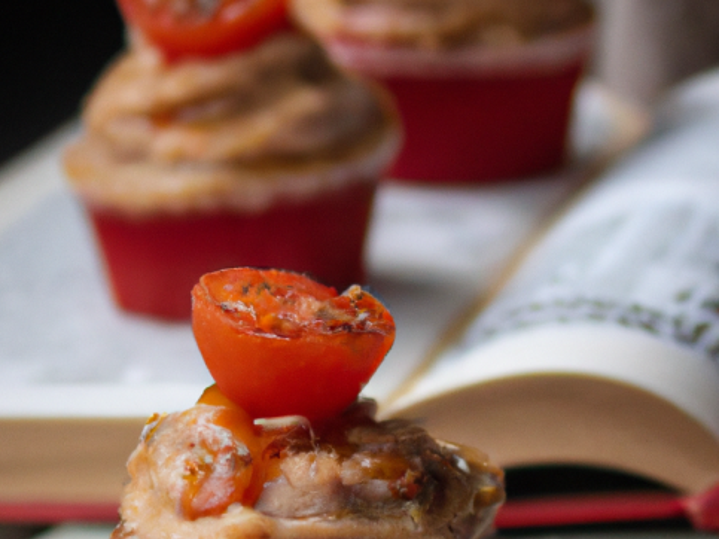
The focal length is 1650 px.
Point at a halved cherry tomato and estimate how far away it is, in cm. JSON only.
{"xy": [288, 341], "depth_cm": 23.7}
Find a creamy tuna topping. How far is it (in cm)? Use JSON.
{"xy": [299, 498], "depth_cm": 24.1}
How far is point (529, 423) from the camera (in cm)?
33.4
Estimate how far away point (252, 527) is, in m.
0.237
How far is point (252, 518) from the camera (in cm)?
23.7
